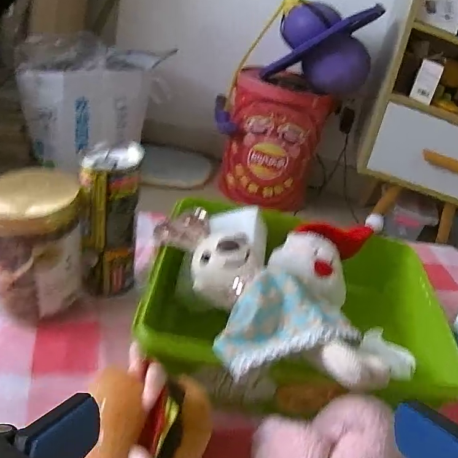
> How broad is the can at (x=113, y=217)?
0.042 meters.
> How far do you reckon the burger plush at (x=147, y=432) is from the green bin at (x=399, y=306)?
0.307 meters.
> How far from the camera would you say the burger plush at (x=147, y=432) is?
0.241 meters.
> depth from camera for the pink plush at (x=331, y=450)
0.276 meters.
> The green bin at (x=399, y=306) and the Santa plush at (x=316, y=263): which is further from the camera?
The green bin.
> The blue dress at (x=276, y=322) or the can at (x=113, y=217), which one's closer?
The blue dress.
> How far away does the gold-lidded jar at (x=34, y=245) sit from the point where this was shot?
0.313 meters.
